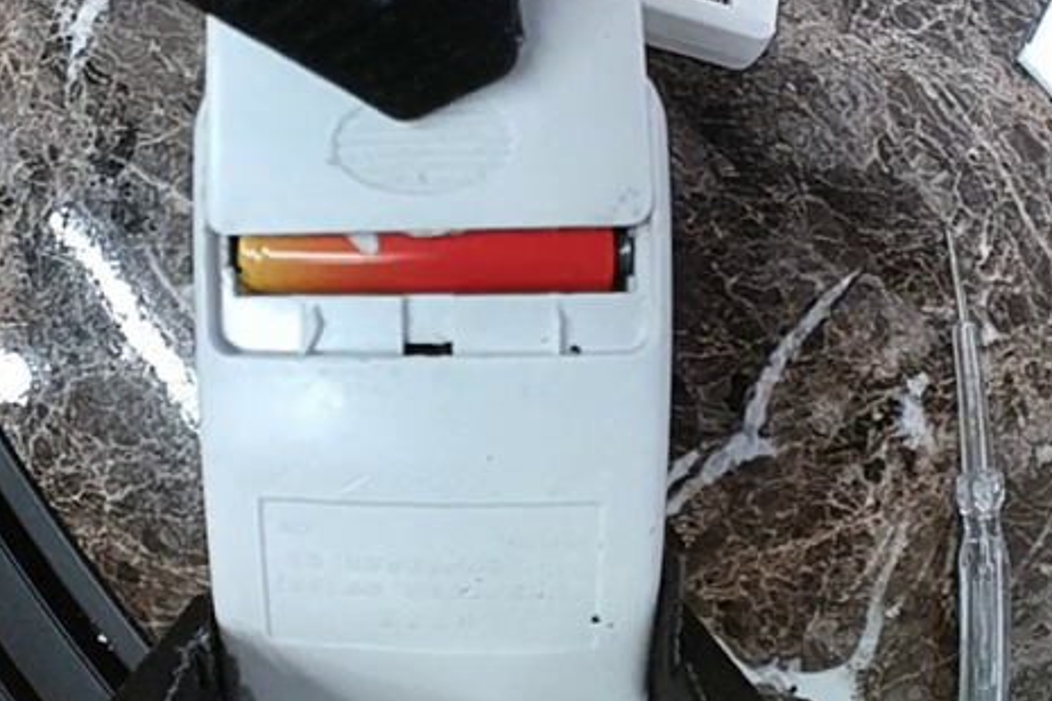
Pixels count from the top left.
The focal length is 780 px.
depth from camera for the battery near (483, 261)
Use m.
0.081
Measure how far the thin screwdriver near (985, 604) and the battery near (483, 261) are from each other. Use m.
0.162
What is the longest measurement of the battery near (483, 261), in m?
0.041
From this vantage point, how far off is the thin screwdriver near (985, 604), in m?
0.137
